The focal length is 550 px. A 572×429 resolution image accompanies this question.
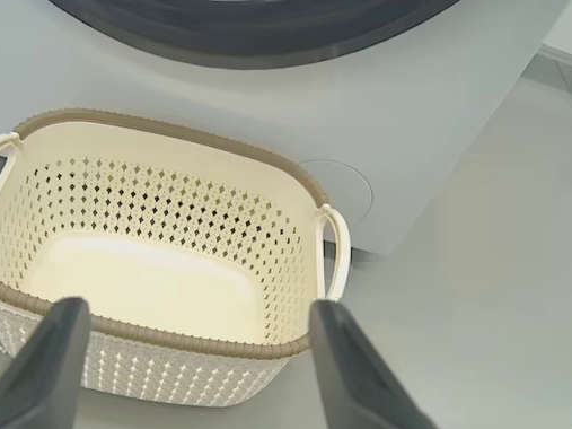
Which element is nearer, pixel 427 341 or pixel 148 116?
pixel 148 116

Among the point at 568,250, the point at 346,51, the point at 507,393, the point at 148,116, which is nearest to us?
the point at 346,51

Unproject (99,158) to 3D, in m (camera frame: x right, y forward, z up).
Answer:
(-0.180, 0.523, 0.054)

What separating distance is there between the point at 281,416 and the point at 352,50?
328 millimetres

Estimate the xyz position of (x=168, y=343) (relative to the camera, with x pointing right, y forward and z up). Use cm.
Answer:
(-7.7, 35.5, -8.6)

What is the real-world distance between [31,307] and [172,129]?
0.791ft

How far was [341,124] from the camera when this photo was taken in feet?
1.77

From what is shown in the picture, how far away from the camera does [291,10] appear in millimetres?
414

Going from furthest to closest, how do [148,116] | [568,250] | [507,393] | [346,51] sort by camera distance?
[568,250]
[507,393]
[148,116]
[346,51]

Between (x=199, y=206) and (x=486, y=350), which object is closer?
(x=199, y=206)

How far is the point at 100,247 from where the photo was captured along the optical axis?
571mm

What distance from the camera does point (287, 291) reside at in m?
0.53

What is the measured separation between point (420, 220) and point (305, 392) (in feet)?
1.11

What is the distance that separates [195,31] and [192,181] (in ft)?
0.55

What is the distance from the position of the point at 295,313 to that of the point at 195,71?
0.763ft

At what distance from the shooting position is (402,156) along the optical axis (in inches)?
22.15

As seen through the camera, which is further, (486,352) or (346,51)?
(486,352)

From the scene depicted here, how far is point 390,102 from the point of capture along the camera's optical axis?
1.705 ft

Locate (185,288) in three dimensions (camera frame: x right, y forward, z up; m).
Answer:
(-0.107, 0.579, -0.080)

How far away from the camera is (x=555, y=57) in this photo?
3.822 ft

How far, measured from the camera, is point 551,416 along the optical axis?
2.065ft

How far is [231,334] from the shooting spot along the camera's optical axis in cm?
55.6

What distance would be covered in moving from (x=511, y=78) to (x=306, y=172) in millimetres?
188
